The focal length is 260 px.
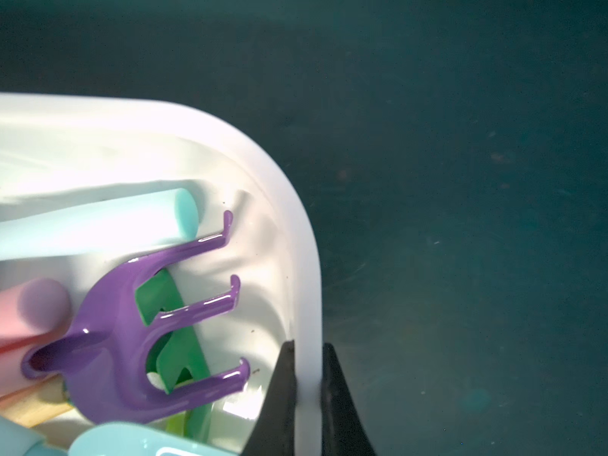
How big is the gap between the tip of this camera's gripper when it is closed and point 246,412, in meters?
0.067

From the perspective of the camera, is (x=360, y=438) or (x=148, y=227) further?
(x=148, y=227)

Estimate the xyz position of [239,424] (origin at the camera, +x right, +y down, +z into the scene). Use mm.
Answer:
(-35, 97, 138)

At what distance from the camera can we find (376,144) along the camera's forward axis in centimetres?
15.3

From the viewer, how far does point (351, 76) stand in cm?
14.8

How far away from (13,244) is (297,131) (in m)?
0.153

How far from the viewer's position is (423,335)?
165 millimetres

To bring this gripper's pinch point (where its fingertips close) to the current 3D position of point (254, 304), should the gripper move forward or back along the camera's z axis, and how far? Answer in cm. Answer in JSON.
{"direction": "forward", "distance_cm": 4.5}

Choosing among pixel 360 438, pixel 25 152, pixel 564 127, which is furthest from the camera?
pixel 564 127

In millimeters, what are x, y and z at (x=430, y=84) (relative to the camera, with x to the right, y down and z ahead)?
(76, -81, 154)

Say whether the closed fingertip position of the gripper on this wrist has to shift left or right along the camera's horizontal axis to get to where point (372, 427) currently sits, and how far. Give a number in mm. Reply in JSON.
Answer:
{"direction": "right", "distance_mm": 46}

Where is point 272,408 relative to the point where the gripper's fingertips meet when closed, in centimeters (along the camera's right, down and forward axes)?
(-0.6, -0.2, -2.6)

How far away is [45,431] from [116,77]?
17.5cm

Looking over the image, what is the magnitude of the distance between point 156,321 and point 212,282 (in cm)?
3.1

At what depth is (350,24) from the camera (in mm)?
146

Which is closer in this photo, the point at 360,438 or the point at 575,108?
the point at 360,438

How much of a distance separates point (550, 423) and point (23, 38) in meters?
0.381

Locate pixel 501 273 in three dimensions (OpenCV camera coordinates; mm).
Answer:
(125, 27, 168)

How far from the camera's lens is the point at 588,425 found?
183 mm

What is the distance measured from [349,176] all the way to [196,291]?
10.7 cm

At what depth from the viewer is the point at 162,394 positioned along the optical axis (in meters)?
0.121

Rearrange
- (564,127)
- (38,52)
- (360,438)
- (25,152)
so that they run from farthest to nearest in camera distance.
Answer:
(564,127) > (38,52) > (25,152) > (360,438)

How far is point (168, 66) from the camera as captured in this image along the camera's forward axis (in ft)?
0.445

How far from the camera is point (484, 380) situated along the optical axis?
172 millimetres

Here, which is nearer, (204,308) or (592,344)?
(204,308)

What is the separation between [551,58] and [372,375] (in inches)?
8.52

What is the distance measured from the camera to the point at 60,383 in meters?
0.119
